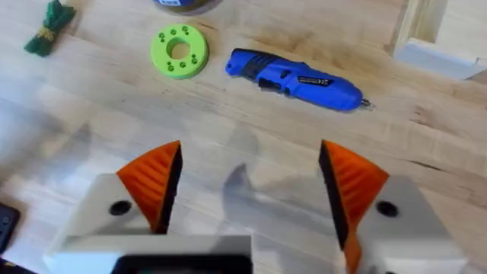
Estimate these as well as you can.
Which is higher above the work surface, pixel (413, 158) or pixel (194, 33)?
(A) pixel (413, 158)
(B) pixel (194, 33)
B
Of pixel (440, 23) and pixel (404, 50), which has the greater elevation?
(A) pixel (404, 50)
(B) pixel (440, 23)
B
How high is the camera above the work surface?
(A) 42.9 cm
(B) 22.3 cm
A
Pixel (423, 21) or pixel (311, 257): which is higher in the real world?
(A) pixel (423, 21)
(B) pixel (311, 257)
A
